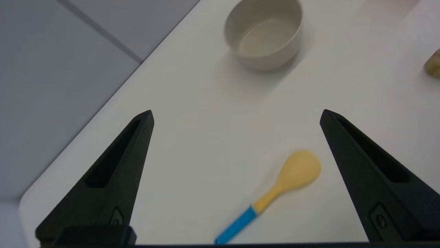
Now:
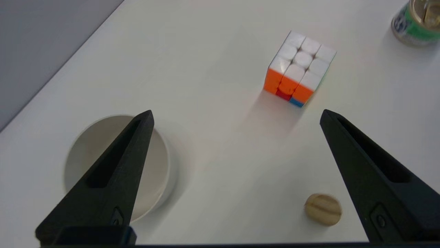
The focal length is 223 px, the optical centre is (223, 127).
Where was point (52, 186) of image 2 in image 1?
[199, 66]
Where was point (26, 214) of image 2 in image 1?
[182, 84]
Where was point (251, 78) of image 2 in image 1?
out of view
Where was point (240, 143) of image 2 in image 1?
[356, 25]
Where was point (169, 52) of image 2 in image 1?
out of view
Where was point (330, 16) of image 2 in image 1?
out of view
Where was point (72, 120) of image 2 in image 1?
[214, 24]
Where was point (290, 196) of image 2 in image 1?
[409, 62]
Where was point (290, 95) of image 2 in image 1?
out of view
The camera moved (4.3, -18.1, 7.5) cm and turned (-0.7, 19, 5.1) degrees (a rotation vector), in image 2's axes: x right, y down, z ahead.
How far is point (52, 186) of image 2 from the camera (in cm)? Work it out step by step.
Match in image 1: (199, 66)
Lens distortion: small
Without the rotation = (199, 66) rotated by (0.7, -19, -5.1) degrees = (112, 63)
Shift in y = 63 − 186 = -123 px
Pixels from centre = 63 − 127 = -64 px
Depth = (focal length × move down − pixels from centre × move ahead) ÷ shift = (223 × (-18.1) − (-64) × 7.5) ÷ (-123) = (-4036.3 − (-480)) ÷ (-123) = -3556.3 ÷ (-123) = 28.9 cm
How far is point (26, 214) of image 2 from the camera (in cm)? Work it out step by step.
Match in image 1: (182, 84)
Lens distortion: small
Without the rotation = (182, 84) rotated by (0.7, -19, -5.1) degrees = (93, 83)
Shift in y = 83 − 214 = -131 px
Pixels from centre = 83 − 127 = -44 px
Depth = (focal length × move down − pixels from centre × move ahead) ÷ shift = (223 × (-18.1) − (-44) × 7.5) ÷ (-131) = (-4036.3 − (-330)) ÷ (-131) = -3706.3 ÷ (-131) = 28.3 cm
